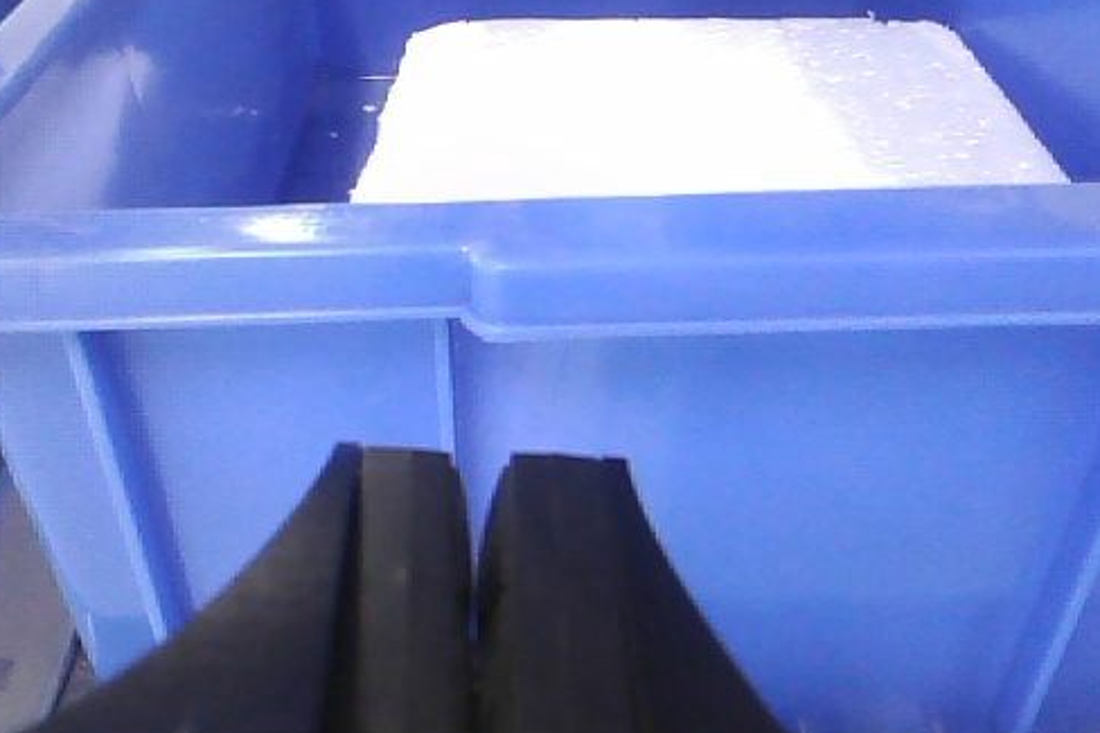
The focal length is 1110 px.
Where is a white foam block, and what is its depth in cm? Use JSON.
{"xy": [699, 111], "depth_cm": 42.5}
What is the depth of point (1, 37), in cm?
26.5
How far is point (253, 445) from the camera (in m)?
0.224
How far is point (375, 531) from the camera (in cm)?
9.9
